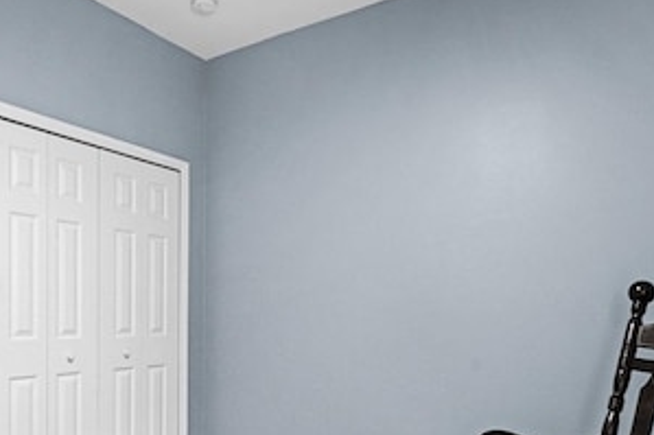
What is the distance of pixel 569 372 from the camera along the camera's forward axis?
8.70 feet

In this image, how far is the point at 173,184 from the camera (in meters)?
3.70

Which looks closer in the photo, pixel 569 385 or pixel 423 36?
pixel 569 385

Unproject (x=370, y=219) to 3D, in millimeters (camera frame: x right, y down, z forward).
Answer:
(217, 30, 3267)

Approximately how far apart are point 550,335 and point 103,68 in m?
2.56

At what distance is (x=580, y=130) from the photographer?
2.79 m

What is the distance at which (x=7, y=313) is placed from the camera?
2.65 meters

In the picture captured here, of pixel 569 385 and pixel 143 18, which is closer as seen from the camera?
pixel 569 385

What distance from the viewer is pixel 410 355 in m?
3.05

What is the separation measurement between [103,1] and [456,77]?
6.00 ft

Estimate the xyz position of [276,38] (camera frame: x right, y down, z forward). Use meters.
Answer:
(-0.31, -1.00, 3.76)

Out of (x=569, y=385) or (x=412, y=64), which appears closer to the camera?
(x=569, y=385)

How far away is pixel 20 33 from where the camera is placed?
2.88m

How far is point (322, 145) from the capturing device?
11.4ft

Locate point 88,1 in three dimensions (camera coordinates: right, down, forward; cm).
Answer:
(-122, -108, 326)

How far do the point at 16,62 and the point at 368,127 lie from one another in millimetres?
1718

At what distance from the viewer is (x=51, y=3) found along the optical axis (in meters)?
3.06

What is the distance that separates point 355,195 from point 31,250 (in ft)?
5.38

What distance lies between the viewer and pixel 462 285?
2958 millimetres

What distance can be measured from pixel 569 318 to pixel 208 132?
7.81ft

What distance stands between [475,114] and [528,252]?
70 cm
